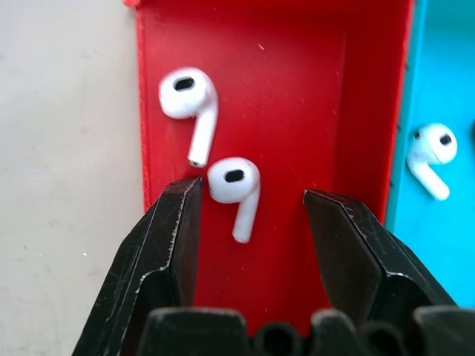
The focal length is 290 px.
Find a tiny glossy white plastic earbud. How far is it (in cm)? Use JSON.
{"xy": [434, 144], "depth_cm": 10.7}
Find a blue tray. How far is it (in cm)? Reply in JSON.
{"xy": [434, 228], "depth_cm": 12.7}
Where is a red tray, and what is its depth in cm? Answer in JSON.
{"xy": [306, 73], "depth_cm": 10.4}
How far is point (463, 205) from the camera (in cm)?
12.5
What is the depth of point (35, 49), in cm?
10.2
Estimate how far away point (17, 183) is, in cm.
10.9
